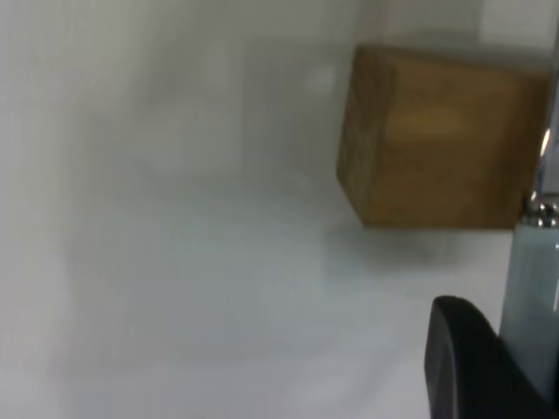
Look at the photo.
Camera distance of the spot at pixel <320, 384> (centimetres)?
That's 16.1 cm.
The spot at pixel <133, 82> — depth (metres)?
The camera is 0.120 m from the spot at pixel <133, 82>.
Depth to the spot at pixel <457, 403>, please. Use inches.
3.3 in.
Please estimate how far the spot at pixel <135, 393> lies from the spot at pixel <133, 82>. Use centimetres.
About 8.9 cm apart.
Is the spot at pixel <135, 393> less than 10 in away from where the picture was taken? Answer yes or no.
yes
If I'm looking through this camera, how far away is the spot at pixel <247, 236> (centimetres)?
It's 13.9 cm away.
